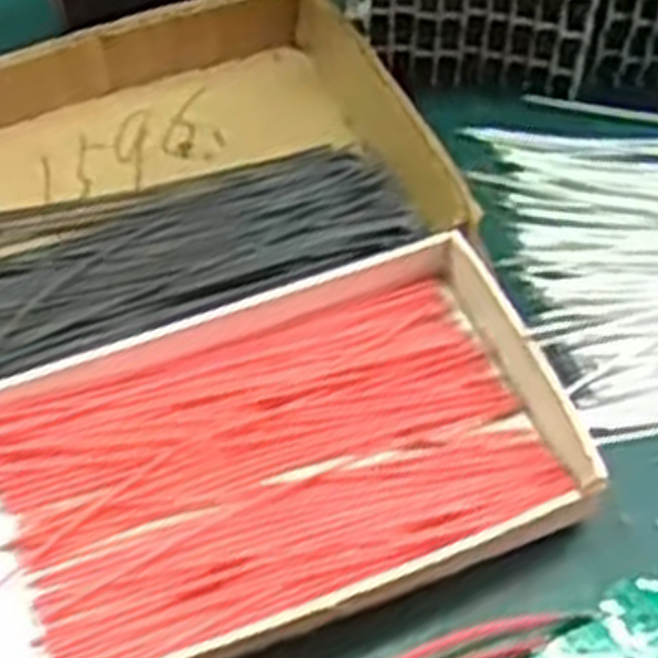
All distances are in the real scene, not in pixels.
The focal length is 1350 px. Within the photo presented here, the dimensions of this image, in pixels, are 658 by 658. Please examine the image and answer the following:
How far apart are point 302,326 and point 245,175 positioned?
58mm

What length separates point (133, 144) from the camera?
1.460ft

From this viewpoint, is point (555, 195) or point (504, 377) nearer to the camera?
point (504, 377)

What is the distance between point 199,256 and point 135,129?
6.2cm

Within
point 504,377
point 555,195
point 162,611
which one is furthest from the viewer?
point 555,195

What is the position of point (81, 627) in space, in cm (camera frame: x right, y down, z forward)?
(-6.4, 7.7, 35.4)

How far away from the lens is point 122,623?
13.96 inches

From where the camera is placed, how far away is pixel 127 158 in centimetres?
44.0

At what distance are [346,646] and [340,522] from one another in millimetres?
32

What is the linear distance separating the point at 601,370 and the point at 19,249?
18.0cm

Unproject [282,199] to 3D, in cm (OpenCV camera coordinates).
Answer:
(-1.5, -4.1, 42.7)

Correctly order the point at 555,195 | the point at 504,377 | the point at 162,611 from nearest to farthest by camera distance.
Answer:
the point at 162,611
the point at 504,377
the point at 555,195

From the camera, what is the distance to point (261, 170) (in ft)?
1.431

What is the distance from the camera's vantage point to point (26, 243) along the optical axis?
416 millimetres

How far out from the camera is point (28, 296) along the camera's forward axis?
0.402 m

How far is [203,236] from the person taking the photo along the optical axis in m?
0.418

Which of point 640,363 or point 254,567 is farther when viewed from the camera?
point 640,363

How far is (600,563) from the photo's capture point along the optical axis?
376 millimetres

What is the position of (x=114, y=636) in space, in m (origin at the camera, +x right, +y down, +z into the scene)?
(-0.055, 0.079, 0.352)

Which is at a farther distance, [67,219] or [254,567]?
[67,219]

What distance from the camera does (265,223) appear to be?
42.1cm

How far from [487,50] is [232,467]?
0.174 meters

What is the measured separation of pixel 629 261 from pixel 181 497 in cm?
15.8
